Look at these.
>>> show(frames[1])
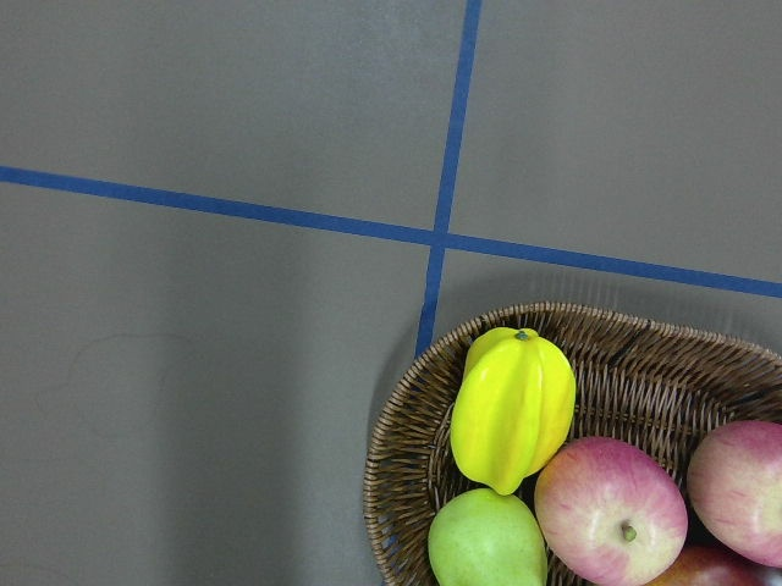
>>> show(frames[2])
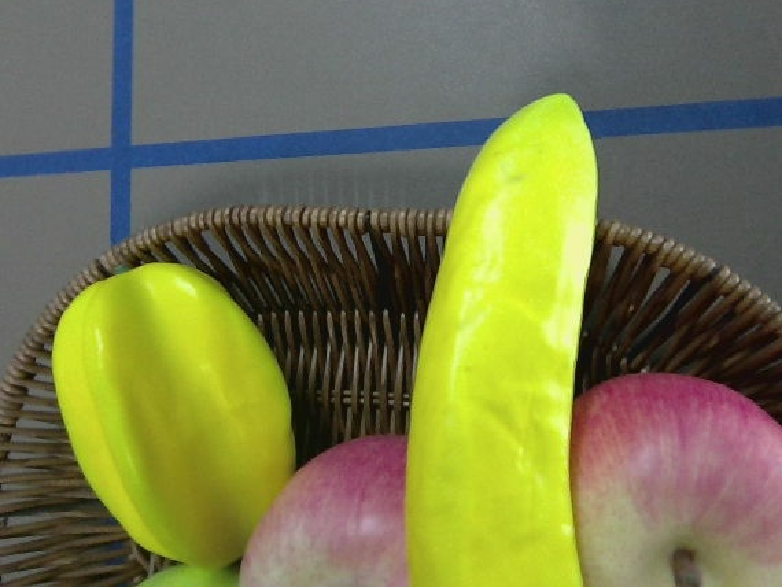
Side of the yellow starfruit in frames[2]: left.
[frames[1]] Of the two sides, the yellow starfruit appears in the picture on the right.
